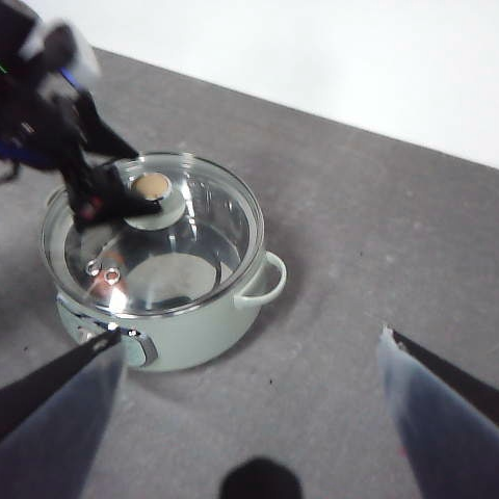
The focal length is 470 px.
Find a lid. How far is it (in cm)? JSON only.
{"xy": [165, 262], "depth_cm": 62.1}
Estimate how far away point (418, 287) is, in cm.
64.0
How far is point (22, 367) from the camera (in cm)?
55.4
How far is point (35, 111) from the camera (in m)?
0.38
